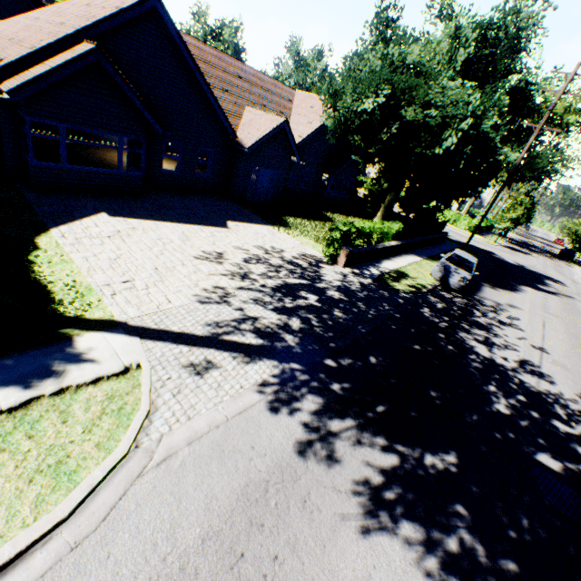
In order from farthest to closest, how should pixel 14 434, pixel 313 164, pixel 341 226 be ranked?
1. pixel 313 164
2. pixel 341 226
3. pixel 14 434

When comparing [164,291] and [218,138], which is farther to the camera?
[218,138]

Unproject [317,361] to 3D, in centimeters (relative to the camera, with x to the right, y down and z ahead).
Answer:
(69, 184, 749)

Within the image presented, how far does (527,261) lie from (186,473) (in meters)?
41.6

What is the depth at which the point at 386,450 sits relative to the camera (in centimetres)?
580

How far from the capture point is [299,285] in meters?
10.9

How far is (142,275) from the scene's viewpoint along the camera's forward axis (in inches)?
336

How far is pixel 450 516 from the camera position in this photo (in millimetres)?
5039

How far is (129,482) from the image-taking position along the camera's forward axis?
4.09 m

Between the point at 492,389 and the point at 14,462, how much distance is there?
1098 centimetres

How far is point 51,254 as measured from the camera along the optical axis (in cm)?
809

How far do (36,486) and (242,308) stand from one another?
218 inches

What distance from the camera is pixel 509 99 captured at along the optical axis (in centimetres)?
1783

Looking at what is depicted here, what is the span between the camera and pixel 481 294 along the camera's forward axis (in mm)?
17047

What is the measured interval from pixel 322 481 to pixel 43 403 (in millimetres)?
4678

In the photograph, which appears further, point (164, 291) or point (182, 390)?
point (164, 291)

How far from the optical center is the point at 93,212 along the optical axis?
1109 cm

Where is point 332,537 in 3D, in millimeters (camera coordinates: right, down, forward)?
(616, 3612, 4242)

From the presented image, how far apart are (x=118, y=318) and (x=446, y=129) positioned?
1757cm

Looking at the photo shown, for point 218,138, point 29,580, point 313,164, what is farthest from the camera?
point 313,164

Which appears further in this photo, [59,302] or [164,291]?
[164,291]

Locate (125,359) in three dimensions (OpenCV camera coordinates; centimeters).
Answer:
(-325, 135, 574)

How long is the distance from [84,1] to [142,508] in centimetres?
2001
